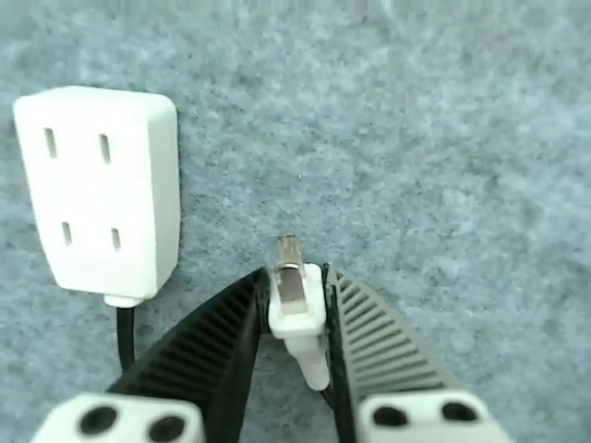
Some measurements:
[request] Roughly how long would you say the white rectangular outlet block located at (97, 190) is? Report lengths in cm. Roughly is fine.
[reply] 5 cm
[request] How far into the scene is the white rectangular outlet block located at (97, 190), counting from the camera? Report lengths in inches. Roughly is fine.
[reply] 4 in
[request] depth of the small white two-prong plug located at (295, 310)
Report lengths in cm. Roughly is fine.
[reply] 11 cm
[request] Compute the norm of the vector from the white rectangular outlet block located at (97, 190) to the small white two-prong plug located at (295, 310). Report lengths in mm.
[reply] 57 mm
